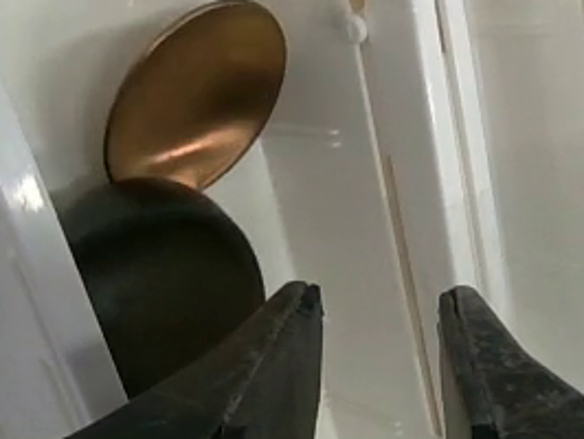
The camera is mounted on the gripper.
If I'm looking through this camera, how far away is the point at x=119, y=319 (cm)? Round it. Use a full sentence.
Relative to the camera, the point at x=119, y=319 sits at a depth of 16 centimetres.
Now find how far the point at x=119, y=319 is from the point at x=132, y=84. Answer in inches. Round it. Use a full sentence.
The segment joining the point at x=132, y=84 and the point at x=119, y=319 has a length of 2 inches.
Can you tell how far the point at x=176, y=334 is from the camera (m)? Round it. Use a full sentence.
In camera coordinates, the point at x=176, y=334 has a depth of 0.17 metres.
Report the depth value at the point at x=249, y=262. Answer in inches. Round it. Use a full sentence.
Relative to the camera, the point at x=249, y=262 sits at a depth of 7 inches.
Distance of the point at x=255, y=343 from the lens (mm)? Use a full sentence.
From where the picture was taken, the point at x=255, y=343 is about 114 millimetres away.
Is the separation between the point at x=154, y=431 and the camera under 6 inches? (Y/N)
Y.
